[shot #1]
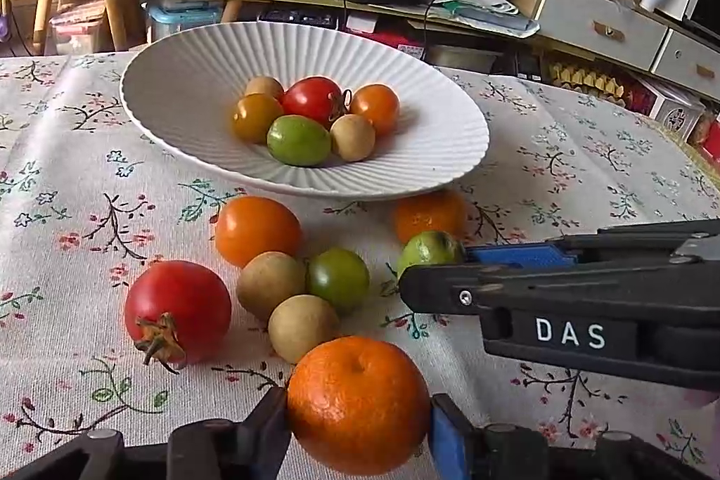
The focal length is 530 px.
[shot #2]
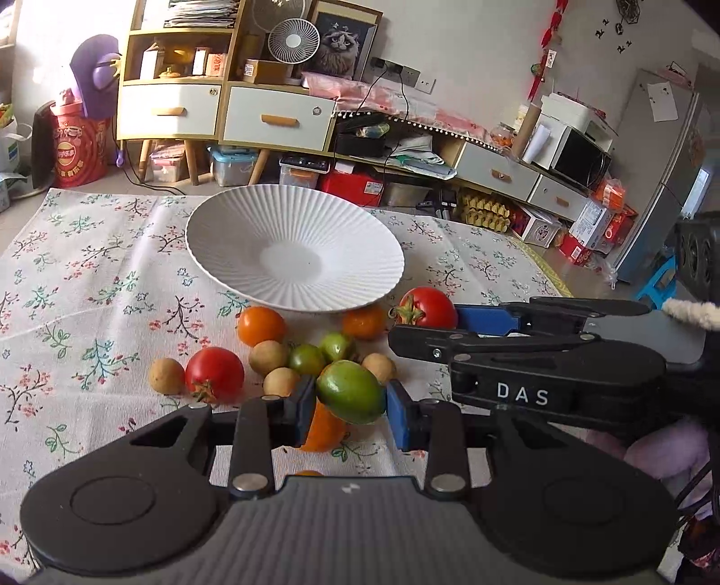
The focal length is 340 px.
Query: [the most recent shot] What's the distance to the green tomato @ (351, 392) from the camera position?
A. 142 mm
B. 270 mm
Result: A. 142 mm
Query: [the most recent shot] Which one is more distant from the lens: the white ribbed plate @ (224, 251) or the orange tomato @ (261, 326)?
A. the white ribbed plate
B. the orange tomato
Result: A. the white ribbed plate
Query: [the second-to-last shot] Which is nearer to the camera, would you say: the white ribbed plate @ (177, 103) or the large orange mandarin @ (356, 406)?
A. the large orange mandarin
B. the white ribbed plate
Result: A. the large orange mandarin
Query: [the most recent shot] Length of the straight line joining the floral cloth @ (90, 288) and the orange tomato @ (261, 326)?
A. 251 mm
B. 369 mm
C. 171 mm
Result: C. 171 mm
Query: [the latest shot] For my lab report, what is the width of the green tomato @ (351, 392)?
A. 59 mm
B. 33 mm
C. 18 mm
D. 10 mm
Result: B. 33 mm
